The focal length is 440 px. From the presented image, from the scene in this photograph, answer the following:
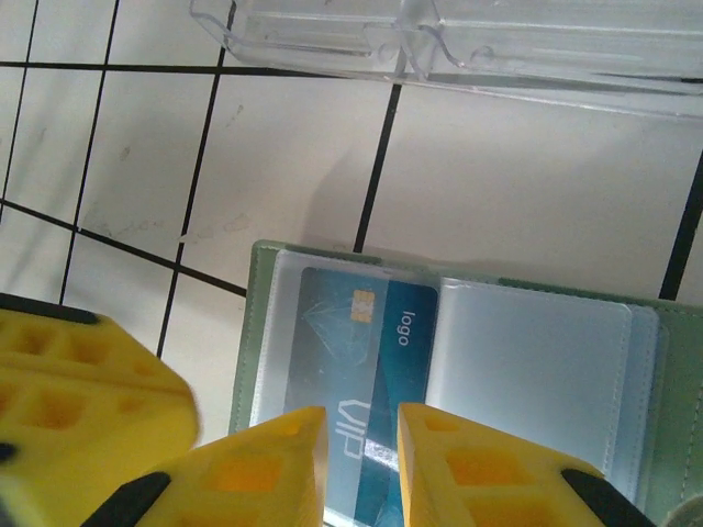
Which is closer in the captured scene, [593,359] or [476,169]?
[593,359]

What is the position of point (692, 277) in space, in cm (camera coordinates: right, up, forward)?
(9.3, -0.2, 11.7)

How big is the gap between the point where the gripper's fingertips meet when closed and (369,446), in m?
0.06

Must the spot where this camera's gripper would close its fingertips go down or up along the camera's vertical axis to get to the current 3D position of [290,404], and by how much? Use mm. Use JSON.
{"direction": "down", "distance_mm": 19}

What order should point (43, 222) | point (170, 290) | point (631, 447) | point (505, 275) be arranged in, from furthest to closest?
point (43, 222) → point (170, 290) → point (505, 275) → point (631, 447)

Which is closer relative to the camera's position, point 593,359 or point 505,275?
point 593,359

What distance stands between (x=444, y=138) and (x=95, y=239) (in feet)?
0.70

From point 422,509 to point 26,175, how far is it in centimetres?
35.0

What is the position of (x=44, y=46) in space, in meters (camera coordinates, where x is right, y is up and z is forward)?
(-0.211, 0.153, 0.296)

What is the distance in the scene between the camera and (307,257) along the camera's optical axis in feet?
0.55

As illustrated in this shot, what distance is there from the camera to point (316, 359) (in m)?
0.16

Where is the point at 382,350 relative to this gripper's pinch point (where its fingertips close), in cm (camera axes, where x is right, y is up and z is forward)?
(0.9, 0.6, 5.7)

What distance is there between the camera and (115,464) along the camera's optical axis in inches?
3.58

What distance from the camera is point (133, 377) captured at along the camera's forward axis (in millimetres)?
103

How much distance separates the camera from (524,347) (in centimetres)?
12.7

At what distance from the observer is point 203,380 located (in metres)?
0.21

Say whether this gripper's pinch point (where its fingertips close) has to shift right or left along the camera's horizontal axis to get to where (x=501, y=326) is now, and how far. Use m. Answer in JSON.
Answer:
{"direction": "right", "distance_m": 0.043}

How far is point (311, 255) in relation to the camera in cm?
16.8

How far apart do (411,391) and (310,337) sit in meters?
0.04

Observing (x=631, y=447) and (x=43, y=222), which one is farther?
(x=43, y=222)

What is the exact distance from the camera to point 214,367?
20.3 cm

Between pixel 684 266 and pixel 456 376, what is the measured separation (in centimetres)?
7.1

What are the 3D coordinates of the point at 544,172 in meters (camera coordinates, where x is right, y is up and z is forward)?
(0.061, 0.030, 0.137)

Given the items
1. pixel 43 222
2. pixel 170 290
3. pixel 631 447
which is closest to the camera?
pixel 631 447

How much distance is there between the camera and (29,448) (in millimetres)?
80

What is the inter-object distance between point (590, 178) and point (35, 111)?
13.62 inches

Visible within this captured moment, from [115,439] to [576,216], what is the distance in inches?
5.34
